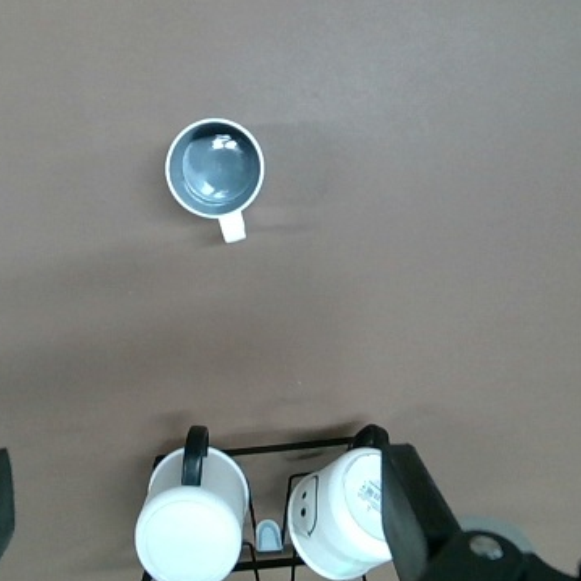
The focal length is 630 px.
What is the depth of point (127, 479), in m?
0.662
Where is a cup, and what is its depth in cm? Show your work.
Pixel: (214, 157)
Endpoints: (166, 162), (257, 190)
Apparent span = √((257 - 166)² + (190 - 162)²) = 95 px
True span ≈ 8.7 cm
Distance = focal length · true span / apparent span = 630 · 8.7 / 95 = 57.7 cm
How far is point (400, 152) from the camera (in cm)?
61.2
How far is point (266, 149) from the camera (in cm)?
61.5
